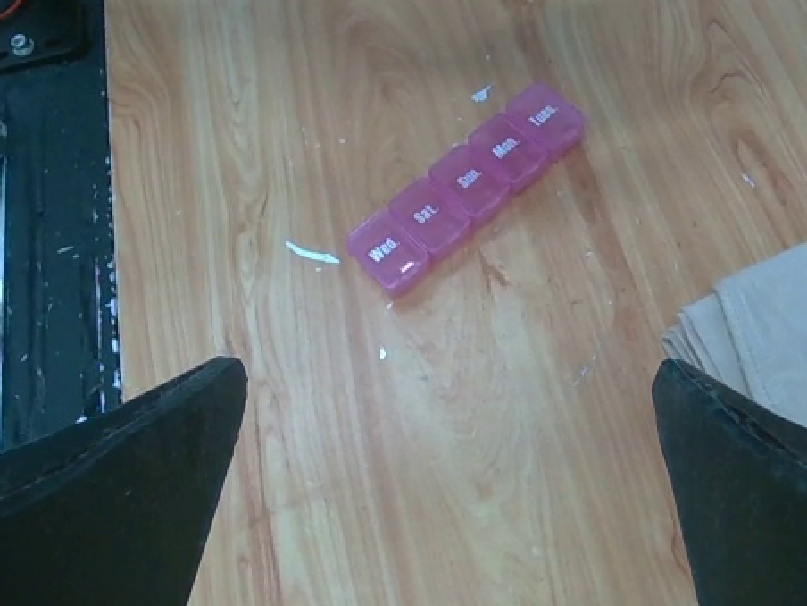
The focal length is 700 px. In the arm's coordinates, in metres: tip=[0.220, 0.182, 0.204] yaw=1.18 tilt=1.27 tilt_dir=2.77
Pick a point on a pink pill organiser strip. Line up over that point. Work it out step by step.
Pink pill organiser strip: at (465, 192)
Going straight down, the gripper lands at: (482, 488)
Error right in the picture ≈ -0.009 m
Error up in the picture ≈ 0.147 m
Picture right, in the arm's axes = (cos(yaw), sin(yaw)) = (cos(1.18), sin(1.18)) = (0.381, 0.925)
Picture up, in the arm's axes = (-sin(yaw), cos(yaw)) = (-0.925, 0.381)
Move = error right · picture right + error up · picture up = -0.009 · (0.381, 0.925) + 0.147 · (-0.925, 0.381) = (-0.139, 0.048) m
New position = tip + move = (0.220, 0.182) + (-0.139, 0.048) = (0.081, 0.230) m
Length of the move = √((-0.139)² + 0.048²) = 0.147 m
Lined up before moving (within 0.02 m)? 0.147 ≥ 0.02, so no
